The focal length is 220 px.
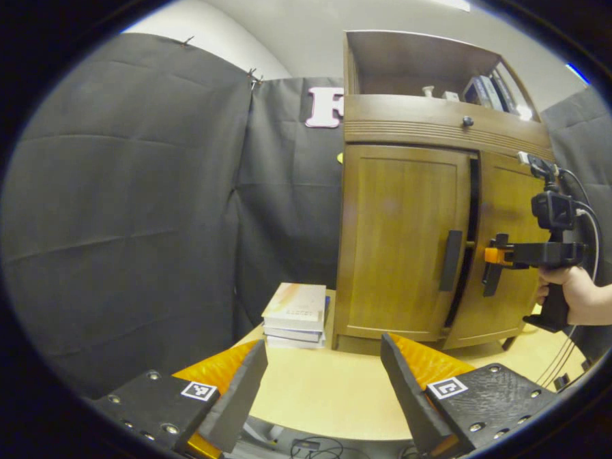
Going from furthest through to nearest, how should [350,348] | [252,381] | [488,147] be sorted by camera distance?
[350,348] → [488,147] → [252,381]

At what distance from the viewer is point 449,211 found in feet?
1.47

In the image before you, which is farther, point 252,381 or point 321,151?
point 321,151

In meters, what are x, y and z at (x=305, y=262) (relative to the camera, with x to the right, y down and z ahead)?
(-0.005, 0.208, 1.178)

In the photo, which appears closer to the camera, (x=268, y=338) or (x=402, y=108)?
(x=402, y=108)

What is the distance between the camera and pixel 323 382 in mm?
471

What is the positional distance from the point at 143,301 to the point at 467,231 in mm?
1133

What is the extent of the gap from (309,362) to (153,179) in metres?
0.93

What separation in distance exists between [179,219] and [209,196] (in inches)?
8.28

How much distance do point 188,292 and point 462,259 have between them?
1048 millimetres

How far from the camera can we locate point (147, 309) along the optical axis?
0.67 metres

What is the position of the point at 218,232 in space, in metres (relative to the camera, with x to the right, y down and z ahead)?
(-0.433, 0.019, 1.019)

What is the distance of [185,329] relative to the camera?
0.81 metres

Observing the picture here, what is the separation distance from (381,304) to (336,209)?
2.202 ft

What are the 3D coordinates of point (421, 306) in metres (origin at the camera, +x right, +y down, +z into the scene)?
(0.319, 0.246, 0.512)

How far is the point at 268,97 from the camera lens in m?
1.11

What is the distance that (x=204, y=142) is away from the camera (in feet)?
2.92

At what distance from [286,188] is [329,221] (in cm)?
30.8

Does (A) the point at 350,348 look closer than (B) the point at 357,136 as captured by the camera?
No

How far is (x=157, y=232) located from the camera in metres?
0.73

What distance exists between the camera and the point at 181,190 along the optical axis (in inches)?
32.16

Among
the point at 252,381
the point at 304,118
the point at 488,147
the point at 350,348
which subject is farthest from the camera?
the point at 304,118

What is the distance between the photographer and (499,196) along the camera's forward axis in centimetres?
37.4
